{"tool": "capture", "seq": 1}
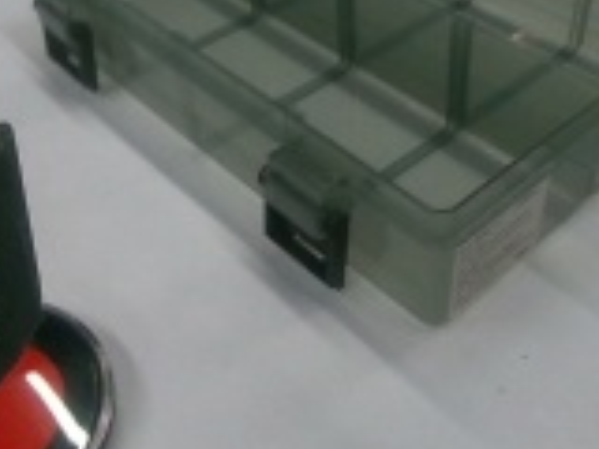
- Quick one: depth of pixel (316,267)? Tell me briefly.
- Approximately 203 mm.
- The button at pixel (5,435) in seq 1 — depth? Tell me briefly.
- 178 mm or so.
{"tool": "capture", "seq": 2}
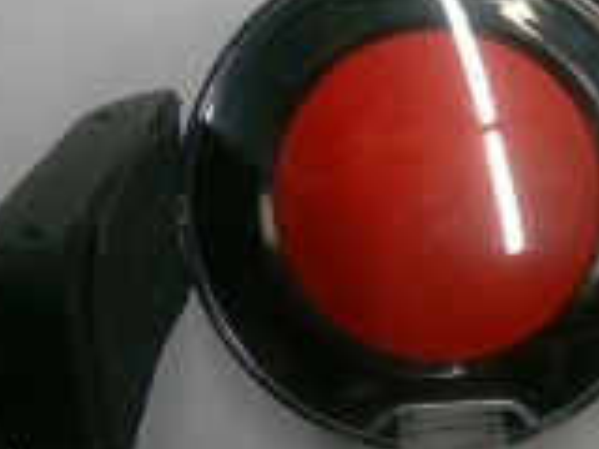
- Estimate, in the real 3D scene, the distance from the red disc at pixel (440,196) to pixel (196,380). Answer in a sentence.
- It comes to 45 mm.
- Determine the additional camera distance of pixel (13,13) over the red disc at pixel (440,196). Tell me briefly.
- by 31 mm
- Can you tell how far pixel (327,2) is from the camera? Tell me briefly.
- Somewhere near 88 mm.
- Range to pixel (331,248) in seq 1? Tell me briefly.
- Roughly 192 mm.
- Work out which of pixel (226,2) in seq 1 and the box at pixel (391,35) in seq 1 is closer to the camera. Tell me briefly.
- Going with the box at pixel (391,35) in seq 1.
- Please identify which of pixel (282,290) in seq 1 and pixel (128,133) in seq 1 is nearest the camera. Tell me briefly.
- Going with pixel (282,290) in seq 1.
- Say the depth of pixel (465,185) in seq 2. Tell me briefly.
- Depth: 83 mm.
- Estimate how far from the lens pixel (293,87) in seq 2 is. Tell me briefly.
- About 88 mm from the camera.
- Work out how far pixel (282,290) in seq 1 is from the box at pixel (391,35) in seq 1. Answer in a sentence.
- It's about 92 mm.
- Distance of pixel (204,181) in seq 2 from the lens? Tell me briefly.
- Looks like 91 mm.
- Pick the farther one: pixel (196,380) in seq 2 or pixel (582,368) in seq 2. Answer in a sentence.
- I think pixel (196,380) in seq 2.
